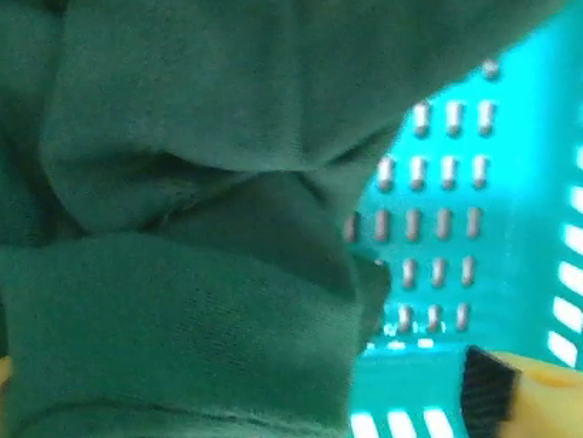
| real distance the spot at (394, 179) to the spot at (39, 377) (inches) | 4 |
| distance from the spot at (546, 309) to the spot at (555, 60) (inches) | 3 |
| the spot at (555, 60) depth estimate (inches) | 6 |
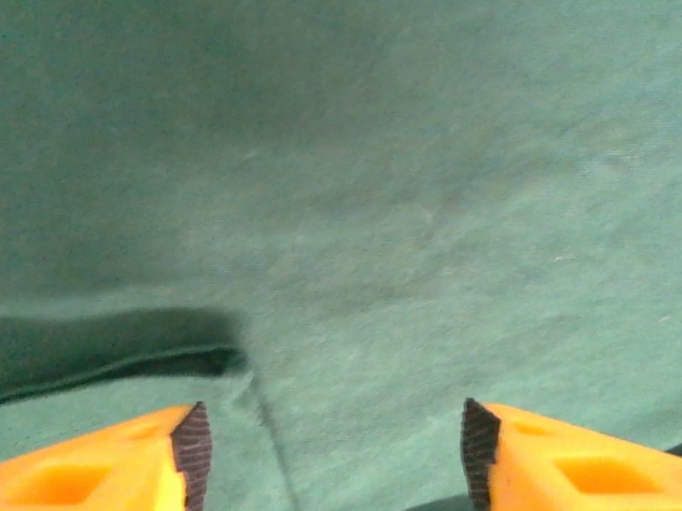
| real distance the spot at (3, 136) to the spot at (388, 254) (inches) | 3 |
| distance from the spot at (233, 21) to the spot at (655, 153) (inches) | 4 |
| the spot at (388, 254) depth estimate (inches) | 5 |
